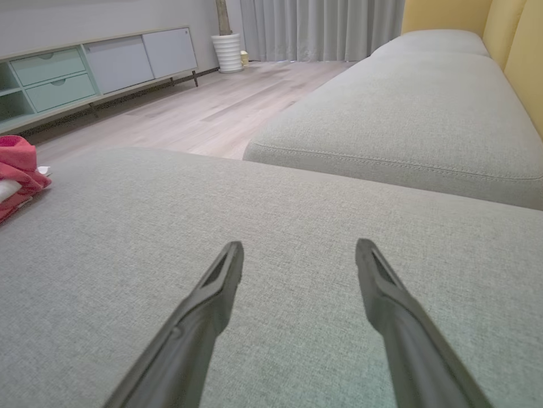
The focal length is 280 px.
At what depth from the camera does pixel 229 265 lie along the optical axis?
95mm

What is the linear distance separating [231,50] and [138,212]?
3422 millimetres

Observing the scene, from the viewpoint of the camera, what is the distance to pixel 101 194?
1.175 ft

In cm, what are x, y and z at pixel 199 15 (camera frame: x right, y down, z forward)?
(-75.6, -200.8, 315.8)

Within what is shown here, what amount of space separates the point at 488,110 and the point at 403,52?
0.786 metres

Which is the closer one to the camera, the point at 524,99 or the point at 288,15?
the point at 524,99

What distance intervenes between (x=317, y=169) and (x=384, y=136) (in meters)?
0.127

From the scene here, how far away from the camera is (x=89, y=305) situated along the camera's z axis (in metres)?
0.204

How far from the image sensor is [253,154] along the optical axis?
1.874 ft

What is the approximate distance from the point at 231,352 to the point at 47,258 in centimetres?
20.8

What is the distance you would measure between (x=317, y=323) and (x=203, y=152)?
1.376m

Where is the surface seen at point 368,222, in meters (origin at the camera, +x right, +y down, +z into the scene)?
(0.087, 0.016, 0.243)

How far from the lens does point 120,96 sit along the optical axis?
2.570 m

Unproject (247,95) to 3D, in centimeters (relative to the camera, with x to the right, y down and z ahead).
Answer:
(-19.1, -87.7, 236.0)

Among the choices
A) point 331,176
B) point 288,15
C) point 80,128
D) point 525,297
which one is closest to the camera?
point 525,297

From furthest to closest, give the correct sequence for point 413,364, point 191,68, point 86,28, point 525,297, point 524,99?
point 191,68
point 86,28
point 524,99
point 525,297
point 413,364

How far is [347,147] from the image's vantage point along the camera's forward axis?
1.594ft

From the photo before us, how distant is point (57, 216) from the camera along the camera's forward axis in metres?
0.323

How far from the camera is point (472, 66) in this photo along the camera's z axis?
33.63 inches

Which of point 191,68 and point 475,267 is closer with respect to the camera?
point 475,267

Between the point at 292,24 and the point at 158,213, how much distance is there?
3.896m

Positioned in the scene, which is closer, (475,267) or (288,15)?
(475,267)

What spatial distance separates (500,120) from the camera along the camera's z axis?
18.95 inches
